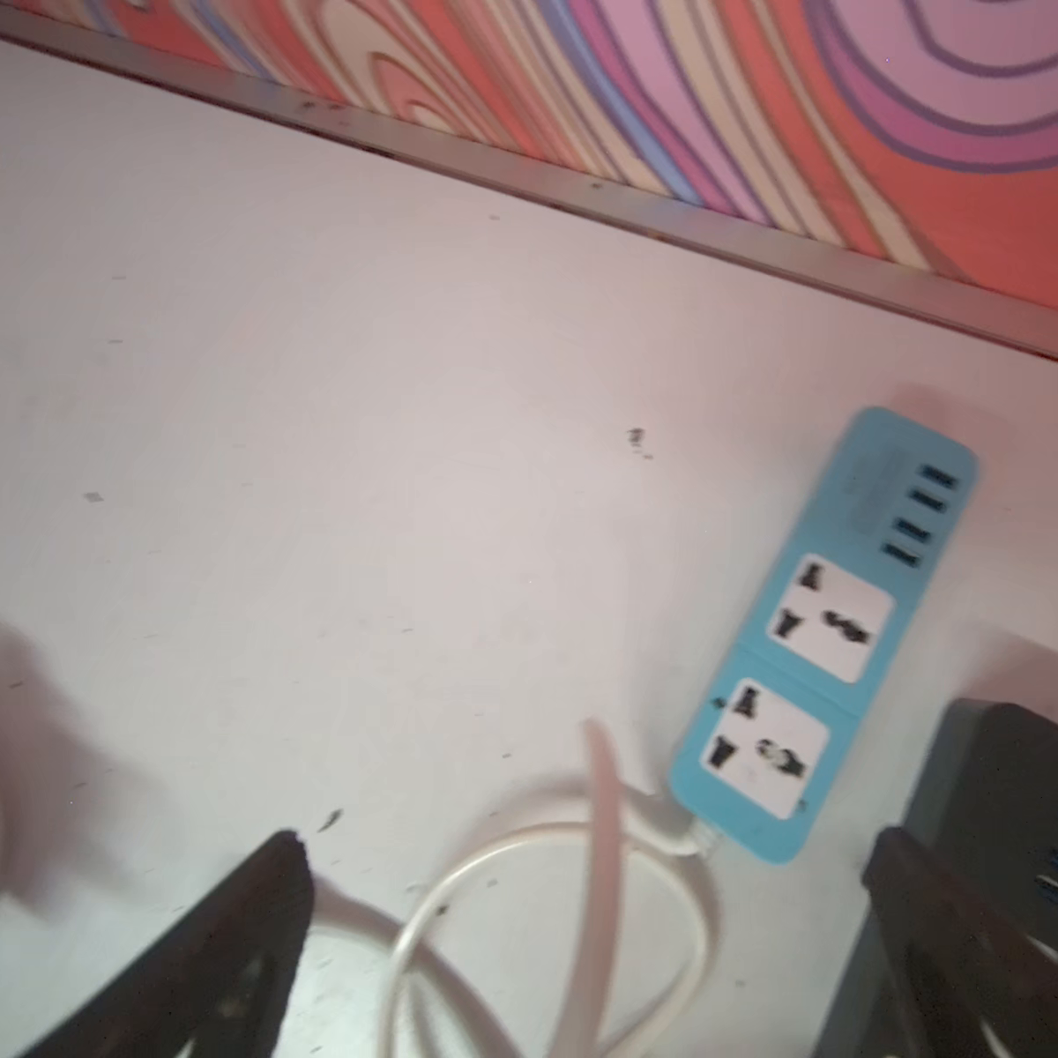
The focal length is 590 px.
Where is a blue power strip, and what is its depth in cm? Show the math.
Location: (792, 692)
Opposite edges: (724, 831), (919, 426)
Size in the image = sqrt((919 - 724)^2 + (831 - 426)^2) = 449 px
Physical size ≈ 16.2 cm
Depth = focal length * physical size / size in the image = 590 * 16.2 / 449 = 21.3 cm
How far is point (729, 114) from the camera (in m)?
0.289
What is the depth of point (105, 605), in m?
0.302
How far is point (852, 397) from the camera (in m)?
0.268
